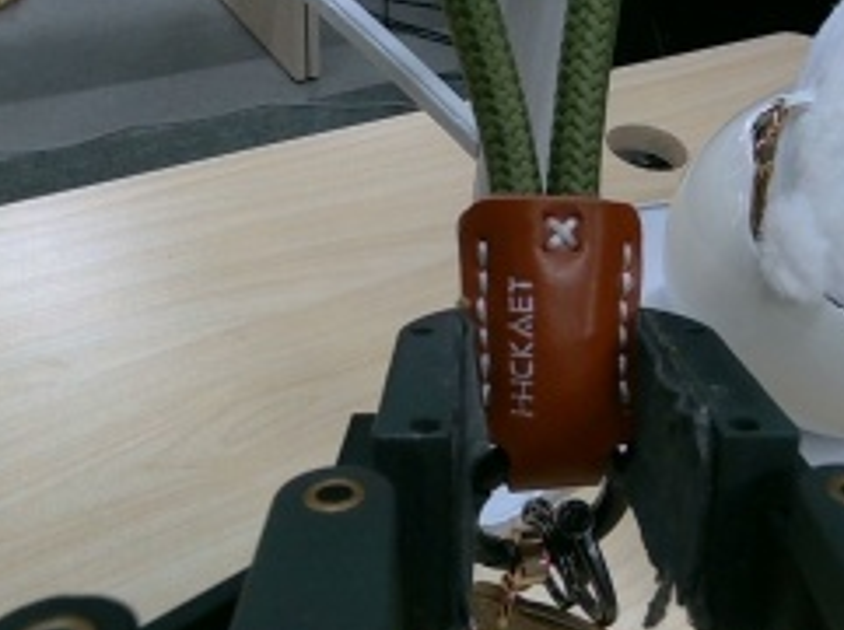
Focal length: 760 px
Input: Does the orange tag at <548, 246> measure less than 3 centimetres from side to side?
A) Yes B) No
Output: A
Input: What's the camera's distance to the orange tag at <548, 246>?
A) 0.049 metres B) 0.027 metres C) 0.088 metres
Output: C
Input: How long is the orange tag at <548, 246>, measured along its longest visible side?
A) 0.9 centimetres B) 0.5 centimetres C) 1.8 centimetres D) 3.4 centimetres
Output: D
